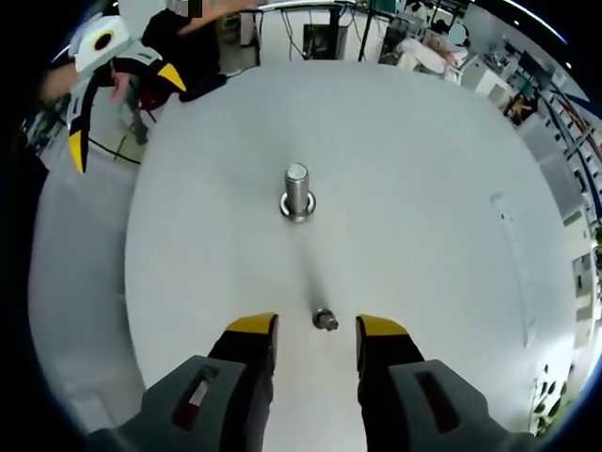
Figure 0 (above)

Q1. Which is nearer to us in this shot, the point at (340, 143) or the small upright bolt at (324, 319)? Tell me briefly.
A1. The small upright bolt at (324, 319) sits closer.

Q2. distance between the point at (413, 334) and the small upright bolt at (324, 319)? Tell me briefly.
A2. That's roughly 97 millimetres.

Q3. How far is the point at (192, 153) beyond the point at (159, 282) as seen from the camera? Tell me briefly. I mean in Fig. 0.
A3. 64 millimetres.

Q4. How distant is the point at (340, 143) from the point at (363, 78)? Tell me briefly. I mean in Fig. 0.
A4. 241 millimetres or so.

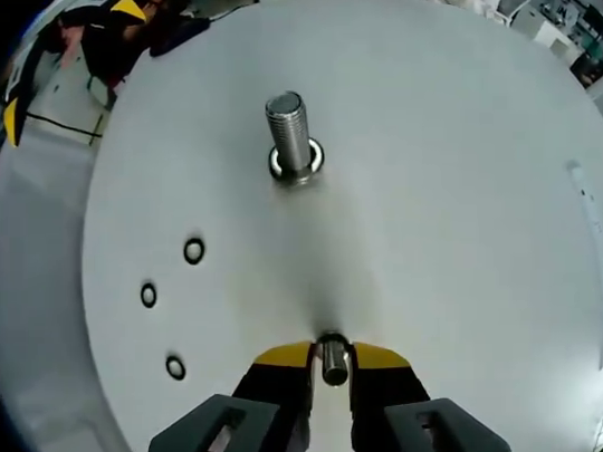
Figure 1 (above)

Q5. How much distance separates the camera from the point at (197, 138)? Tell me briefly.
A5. Close to 181 millimetres.

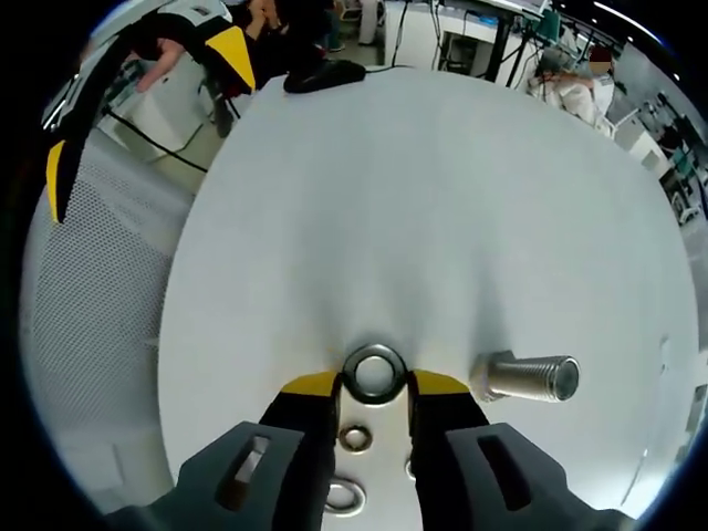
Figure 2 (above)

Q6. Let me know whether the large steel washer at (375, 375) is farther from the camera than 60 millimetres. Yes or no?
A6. Yes

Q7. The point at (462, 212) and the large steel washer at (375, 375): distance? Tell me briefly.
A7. It comes to 123 millimetres.

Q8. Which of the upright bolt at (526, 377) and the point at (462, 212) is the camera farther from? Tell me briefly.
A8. The point at (462, 212) is further.

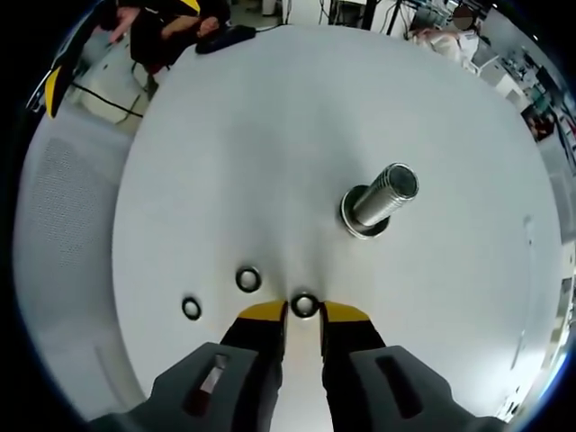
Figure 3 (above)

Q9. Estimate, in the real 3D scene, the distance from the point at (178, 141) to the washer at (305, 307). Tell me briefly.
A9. Somewhere around 188 millimetres.

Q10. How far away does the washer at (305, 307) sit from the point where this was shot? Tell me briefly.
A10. 120 millimetres.

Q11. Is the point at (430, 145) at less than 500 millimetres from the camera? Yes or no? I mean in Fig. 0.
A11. Yes

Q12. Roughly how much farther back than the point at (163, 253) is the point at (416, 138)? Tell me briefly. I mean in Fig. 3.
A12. Something like 24 millimetres.

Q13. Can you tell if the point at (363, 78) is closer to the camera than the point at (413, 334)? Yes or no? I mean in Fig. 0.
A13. No

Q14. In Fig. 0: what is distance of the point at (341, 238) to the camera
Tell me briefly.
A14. 197 millimetres, roughly.

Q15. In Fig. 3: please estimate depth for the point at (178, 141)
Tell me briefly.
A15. Around 155 millimetres.

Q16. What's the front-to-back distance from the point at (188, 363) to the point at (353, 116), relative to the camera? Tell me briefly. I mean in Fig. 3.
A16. It's 113 millimetres farther away.

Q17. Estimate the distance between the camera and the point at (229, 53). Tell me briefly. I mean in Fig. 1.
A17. Looks like 222 millimetres.

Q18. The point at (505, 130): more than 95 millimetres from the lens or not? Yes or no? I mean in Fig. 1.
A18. Yes

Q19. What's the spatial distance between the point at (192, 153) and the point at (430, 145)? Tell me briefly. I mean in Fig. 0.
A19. roughly 364 millimetres

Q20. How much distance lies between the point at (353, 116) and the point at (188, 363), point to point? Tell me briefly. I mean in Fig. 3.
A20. That's roughly 208 millimetres.

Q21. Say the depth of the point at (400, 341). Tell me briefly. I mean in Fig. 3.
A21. The depth is 110 millimetres.

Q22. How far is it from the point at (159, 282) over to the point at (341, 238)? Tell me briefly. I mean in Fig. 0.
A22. The distance is about 207 millimetres.

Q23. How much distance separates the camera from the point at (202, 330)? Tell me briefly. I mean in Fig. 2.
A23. It's about 131 millimetres away.

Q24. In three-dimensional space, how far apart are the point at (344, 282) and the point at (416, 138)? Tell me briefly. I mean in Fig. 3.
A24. Looks like 157 millimetres.

